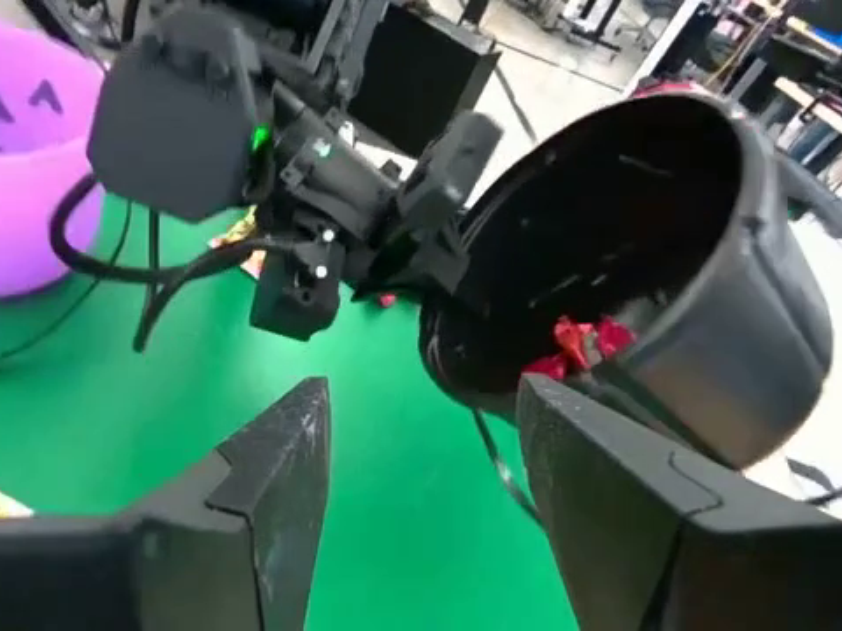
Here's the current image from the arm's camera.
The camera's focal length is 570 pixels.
### how far do I still have to push forward to be even with the black bucket near (634, 218)
I need it in mm. A rough figure will do.
226 millimeters.

### The black bucket near (634, 218) — left of the gripper or not?
No.

